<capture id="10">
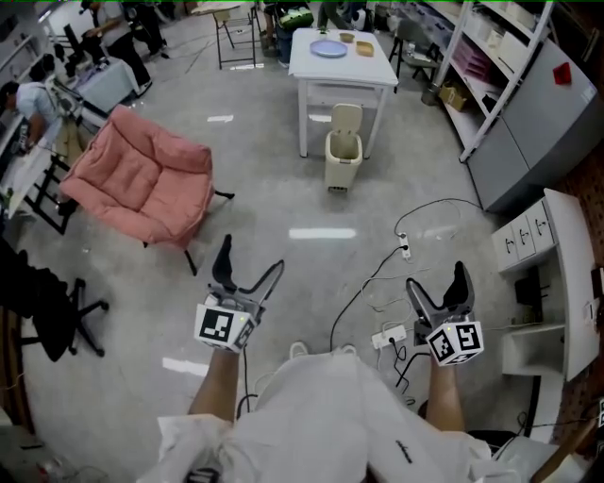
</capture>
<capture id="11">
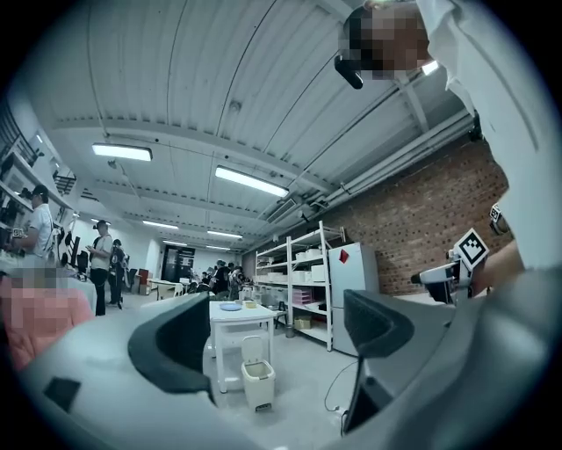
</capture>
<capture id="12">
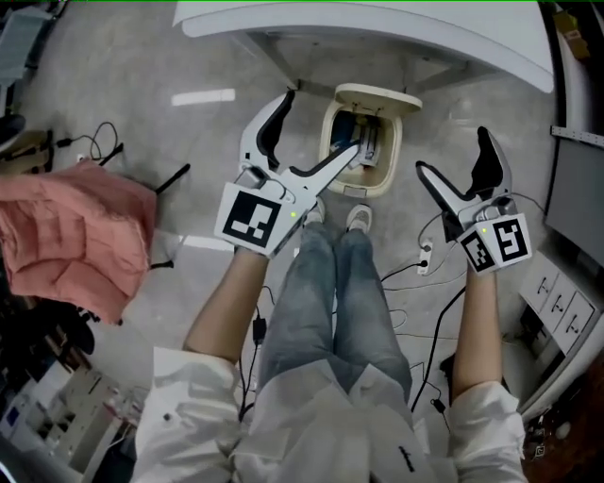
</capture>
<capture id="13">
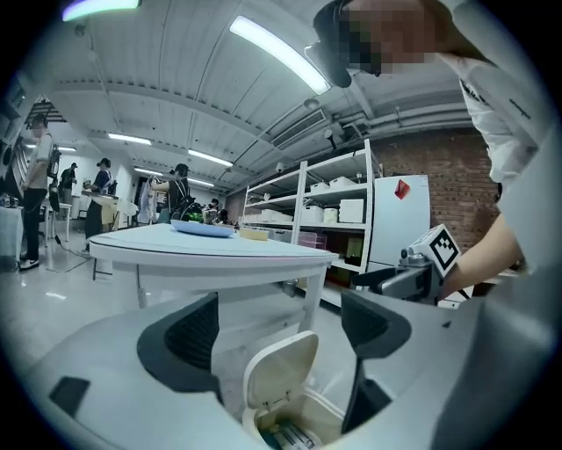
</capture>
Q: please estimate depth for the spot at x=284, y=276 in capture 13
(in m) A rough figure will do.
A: ~0.3 m
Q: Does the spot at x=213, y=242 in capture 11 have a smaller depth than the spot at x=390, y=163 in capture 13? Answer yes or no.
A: No
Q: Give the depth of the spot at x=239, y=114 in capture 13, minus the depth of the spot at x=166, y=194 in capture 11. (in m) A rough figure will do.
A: -0.6 m
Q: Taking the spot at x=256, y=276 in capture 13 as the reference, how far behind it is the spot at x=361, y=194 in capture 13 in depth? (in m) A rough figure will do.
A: ~1.2 m
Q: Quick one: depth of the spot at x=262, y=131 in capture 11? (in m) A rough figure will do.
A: ~1.6 m
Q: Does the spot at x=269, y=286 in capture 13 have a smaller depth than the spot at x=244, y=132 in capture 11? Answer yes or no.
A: Yes
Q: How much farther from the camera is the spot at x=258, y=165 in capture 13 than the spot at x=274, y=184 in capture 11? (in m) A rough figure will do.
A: 2.0 m
